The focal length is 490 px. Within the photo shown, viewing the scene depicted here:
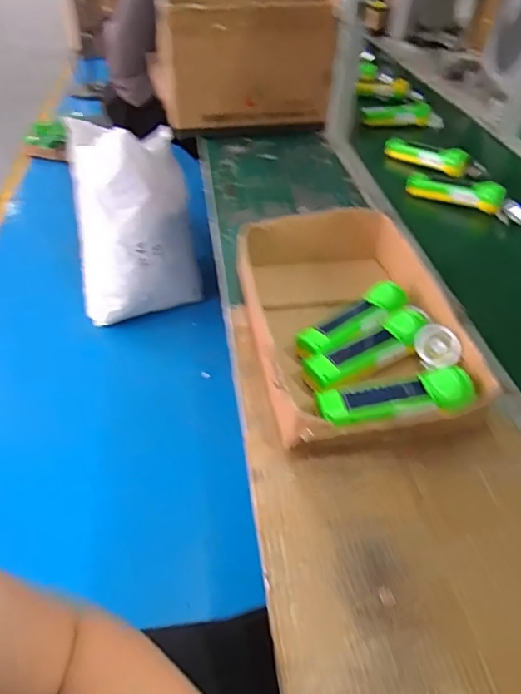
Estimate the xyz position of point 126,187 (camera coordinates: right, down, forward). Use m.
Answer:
(-0.430, -0.510, 1.563)

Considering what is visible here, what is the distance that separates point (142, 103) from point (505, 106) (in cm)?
103.1

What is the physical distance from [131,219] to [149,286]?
22.1 cm

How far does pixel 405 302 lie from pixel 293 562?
0.359m

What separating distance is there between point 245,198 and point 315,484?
1.952 feet

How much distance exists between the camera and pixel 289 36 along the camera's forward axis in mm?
1030

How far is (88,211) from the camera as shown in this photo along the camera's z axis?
1552 millimetres

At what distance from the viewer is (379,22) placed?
77.96 inches

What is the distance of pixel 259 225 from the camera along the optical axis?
0.708m

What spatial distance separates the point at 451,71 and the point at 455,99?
9.5 cm

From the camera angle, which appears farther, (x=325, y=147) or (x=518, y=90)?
(x=518, y=90)

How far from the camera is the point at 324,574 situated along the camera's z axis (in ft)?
1.392

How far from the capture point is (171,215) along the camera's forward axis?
1.649 metres

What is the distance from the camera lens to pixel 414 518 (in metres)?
0.468

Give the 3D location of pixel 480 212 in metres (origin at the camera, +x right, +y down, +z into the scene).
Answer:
(0.411, -0.251, 0.911)

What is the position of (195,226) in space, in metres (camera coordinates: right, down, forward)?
(-0.227, -0.424, 1.719)

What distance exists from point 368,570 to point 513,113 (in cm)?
128.5

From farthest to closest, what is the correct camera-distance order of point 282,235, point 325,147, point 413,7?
point 413,7 → point 325,147 → point 282,235

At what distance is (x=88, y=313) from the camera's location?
5.291 feet

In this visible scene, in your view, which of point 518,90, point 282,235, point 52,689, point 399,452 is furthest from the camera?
point 518,90

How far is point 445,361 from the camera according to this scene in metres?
0.566

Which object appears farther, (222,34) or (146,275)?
(146,275)

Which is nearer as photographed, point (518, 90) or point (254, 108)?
point (254, 108)
